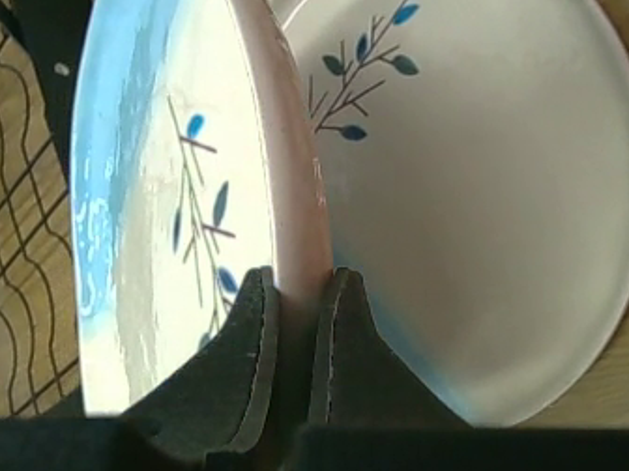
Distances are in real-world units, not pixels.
point column 229, row 417 distance from point column 32, row 40: 34.1 centimetres
point column 455, row 75 distance from viewpoint: 26.6 centimetres
Euclidean point column 244, row 40–point column 360, row 363: 7.3 centimetres
point column 412, row 133 distance from lens: 28.6 centimetres
depth order point column 212, row 51 vs point column 244, row 40 - farther: point column 212, row 51
